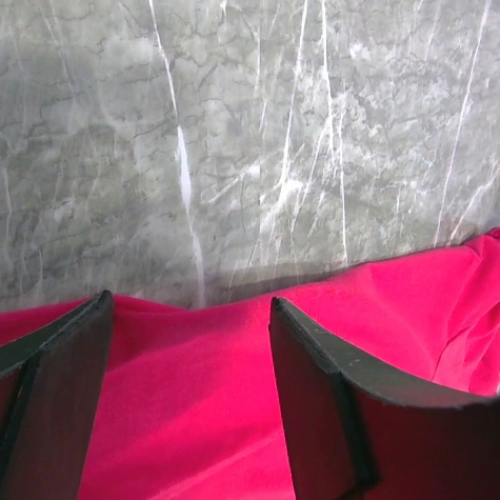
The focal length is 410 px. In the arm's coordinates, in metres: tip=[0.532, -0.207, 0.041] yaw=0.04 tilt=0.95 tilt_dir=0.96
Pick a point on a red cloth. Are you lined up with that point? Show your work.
Red cloth: at (187, 432)
Going straight down, the gripper lands at: (154, 290)
Error right in the picture ≈ 0.015 m
Error up in the picture ≈ -0.068 m
Picture right, in the arm's axes = (cos(yaw), sin(yaw)) = (cos(0.04), sin(0.04)) = (0.999, 0.040)
Picture up, in the arm's axes = (-sin(yaw), cos(yaw)) = (-0.040, 0.999)
Move = error right × picture right + error up × picture up = 0.015 × (0.999, 0.040) + (-0.068) × (-0.040, 0.999) = (0.018, -0.067) m
Goal = tip + move = (0.532, -0.207) + (0.018, -0.067) = (0.550, -0.274) m
Length of the move = √(0.018² + (-0.067)²) = 0.069 m
Lined up (within 0.02 m)? 0.069 ≥ 0.02, so no
